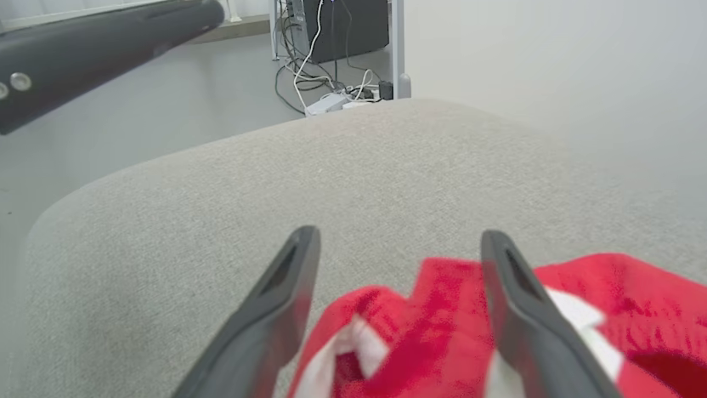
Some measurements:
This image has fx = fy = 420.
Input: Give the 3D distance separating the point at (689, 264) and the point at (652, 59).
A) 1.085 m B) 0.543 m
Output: B
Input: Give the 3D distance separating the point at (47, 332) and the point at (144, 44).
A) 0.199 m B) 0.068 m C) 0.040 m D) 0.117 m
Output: A
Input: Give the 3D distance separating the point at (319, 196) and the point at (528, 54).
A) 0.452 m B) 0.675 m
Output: B
